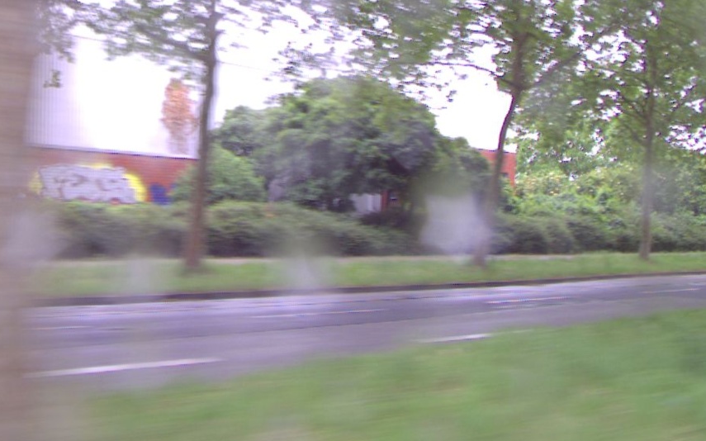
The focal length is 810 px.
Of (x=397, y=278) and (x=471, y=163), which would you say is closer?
(x=397, y=278)

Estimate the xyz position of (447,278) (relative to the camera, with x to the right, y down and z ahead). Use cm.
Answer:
(243, 150, 2257)

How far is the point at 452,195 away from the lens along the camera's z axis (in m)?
38.5

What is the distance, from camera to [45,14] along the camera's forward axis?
3625 millimetres

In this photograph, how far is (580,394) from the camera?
20.6 ft

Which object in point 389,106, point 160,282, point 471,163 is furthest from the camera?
point 471,163

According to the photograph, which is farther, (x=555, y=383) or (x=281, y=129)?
(x=281, y=129)

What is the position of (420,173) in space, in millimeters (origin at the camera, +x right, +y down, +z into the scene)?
(2801, -1992, 36410)

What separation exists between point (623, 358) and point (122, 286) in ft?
36.0

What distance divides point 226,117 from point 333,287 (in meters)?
21.5

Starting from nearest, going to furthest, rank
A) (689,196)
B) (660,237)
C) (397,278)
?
(397,278) → (660,237) → (689,196)

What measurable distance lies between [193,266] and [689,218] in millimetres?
52414

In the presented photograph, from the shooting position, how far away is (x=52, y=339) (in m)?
3.58

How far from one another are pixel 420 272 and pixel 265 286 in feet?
18.0

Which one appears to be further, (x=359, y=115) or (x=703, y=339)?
(x=359, y=115)

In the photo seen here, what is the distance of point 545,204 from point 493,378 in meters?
38.7

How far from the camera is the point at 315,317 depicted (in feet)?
41.4

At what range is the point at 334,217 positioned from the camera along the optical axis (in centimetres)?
3221

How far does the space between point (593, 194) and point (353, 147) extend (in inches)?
825

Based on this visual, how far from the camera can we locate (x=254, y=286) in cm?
1809

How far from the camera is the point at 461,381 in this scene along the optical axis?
20.7 ft

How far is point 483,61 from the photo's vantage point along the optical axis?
1052 inches

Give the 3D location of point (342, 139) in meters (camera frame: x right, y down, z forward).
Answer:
(-0.54, -3.27, 34.33)
